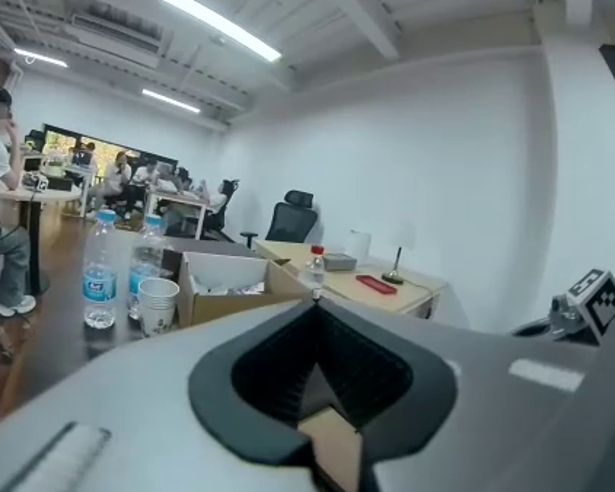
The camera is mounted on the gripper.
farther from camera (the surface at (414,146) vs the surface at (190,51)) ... the surface at (190,51)
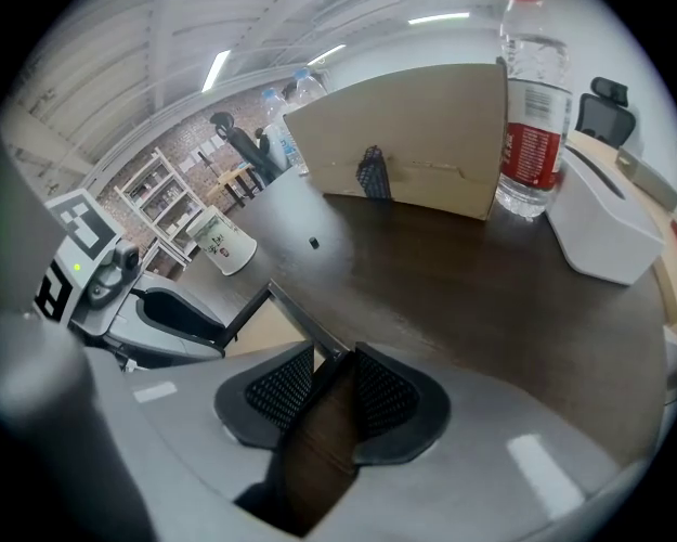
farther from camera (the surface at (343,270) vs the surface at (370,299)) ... the surface at (343,270)
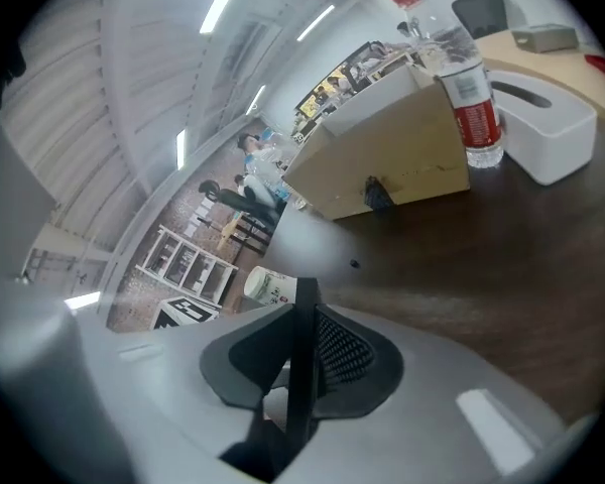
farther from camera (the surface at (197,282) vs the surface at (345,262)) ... the surface at (197,282)
